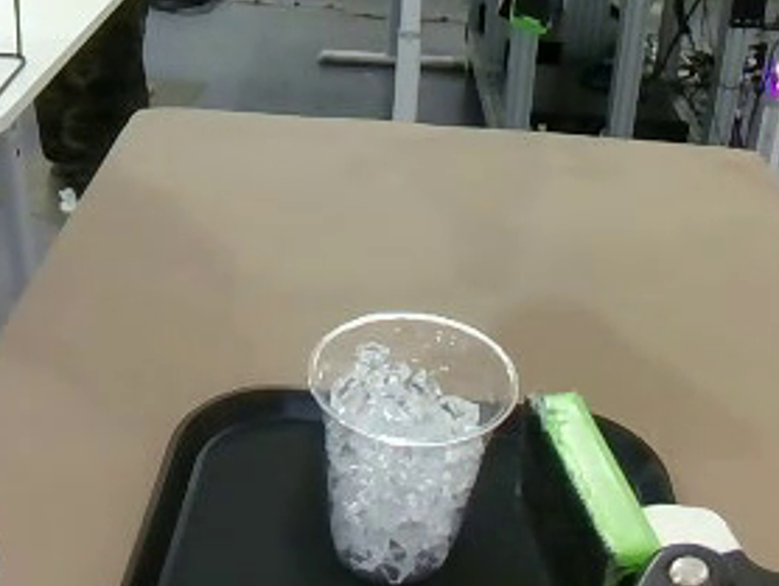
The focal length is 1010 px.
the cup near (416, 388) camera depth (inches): 17.0
